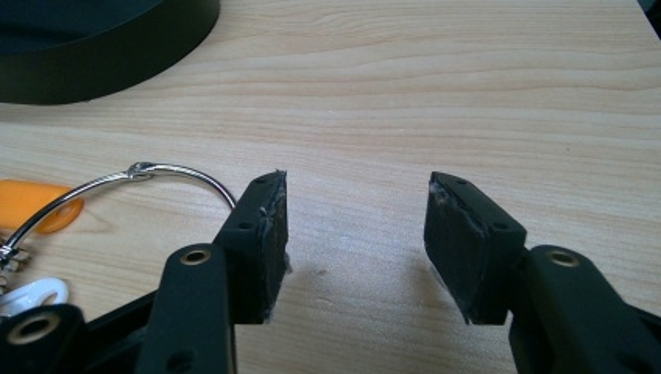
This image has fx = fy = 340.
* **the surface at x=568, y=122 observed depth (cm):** 14.4
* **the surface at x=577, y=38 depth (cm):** 17.6
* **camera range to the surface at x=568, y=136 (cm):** 14.0
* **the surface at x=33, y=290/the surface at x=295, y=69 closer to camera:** surface at x=33, y=290
